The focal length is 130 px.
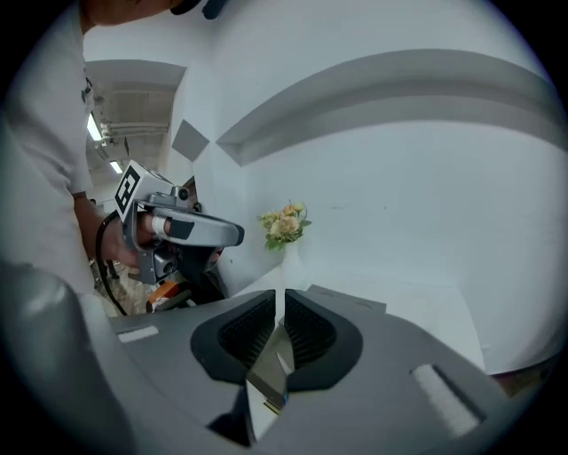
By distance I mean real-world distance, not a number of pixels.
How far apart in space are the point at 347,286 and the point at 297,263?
0.221 metres

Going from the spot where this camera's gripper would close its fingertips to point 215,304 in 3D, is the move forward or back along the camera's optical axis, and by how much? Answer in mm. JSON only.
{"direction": "back", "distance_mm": 33}

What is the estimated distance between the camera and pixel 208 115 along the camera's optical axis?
1.961 feet

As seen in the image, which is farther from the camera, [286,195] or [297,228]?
[286,195]

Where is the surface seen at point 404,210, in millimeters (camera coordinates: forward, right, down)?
(353, 400, -51)

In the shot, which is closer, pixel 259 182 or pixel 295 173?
pixel 295 173

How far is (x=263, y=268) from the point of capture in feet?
3.062

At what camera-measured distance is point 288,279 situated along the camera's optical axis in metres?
0.458

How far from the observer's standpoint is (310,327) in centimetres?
7.7

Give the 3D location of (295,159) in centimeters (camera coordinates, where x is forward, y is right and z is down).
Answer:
(55.9, 5.6, -29.4)

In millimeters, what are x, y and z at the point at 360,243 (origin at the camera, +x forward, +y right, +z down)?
(477, 302, 72)

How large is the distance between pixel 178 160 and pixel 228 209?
54.97 inches

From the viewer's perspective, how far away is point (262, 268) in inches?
37.08

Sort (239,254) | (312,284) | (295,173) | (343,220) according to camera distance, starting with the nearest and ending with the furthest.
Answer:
(312,284)
(343,220)
(295,173)
(239,254)

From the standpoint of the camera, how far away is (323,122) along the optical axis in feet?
1.430

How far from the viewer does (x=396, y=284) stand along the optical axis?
1.278ft

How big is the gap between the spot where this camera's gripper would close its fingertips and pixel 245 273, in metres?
0.872

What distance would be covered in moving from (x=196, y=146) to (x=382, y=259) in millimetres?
1176

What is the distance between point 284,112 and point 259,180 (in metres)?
0.375

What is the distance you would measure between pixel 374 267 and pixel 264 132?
0.817 m

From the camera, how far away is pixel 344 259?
532 millimetres

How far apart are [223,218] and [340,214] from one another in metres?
0.633

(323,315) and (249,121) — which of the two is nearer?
(323,315)

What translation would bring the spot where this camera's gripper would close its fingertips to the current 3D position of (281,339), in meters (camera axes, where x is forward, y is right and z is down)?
(0.183, 0.003, 0.248)

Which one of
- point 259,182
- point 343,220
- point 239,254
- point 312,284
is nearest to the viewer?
point 312,284

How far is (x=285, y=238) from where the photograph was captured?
42.4cm

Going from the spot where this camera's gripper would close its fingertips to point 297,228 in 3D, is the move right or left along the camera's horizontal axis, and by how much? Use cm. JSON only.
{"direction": "right", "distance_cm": 5.2}
